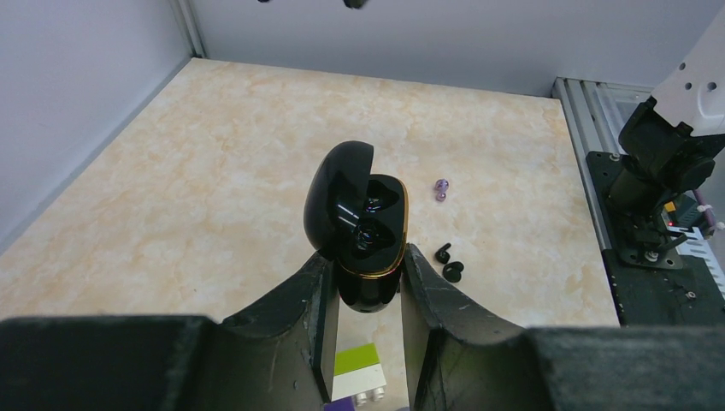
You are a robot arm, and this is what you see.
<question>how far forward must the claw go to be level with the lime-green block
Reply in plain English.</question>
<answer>Counting only the direction the gripper points, the lime-green block is ahead of the jaw tips by 0.027 m.</answer>
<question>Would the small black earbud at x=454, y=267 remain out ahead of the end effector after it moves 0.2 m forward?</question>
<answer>Nope</answer>
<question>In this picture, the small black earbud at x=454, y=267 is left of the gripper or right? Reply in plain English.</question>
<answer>With the gripper as reference, the small black earbud at x=454, y=267 sits to the right.</answer>
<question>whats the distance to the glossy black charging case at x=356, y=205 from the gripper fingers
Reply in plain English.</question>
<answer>The straight-line distance between the gripper tips and the glossy black charging case is 0.035 m.</answer>
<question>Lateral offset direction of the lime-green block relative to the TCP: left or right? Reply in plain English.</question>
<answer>To grasp the lime-green block, the jaws have to slide left.</answer>
